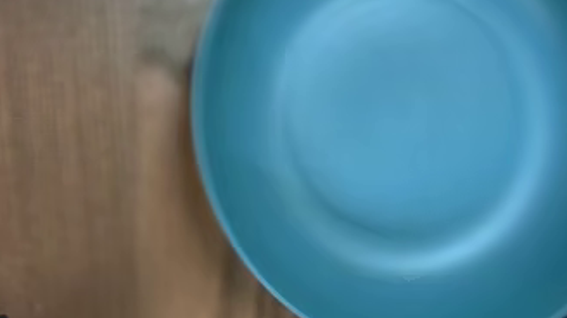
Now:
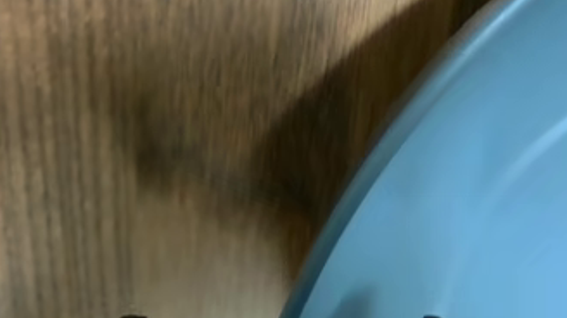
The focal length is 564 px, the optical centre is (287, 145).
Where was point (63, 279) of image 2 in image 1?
[101, 122]
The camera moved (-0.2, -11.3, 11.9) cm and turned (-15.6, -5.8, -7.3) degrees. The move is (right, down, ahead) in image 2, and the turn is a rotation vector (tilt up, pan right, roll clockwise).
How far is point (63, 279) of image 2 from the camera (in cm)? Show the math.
Same point in image 1: (101, 122)
Lens distortion: small
Without the rotation = (101, 122) rotated by (15.6, 5.8, 7.3) degrees = (169, -55)
Disparity in y = -55 - 279 = -334 px
Pixels from centre = -55 - 145 = -200 px
Depth = (focal length · move down - pixels from centre · move ahead) / disparity = (564 · (-11.3) - (-200) · 11.9) / (-334) = (-6373.2 - (-2380)) / (-334) = -3993.2 / (-334) = 12.0 cm
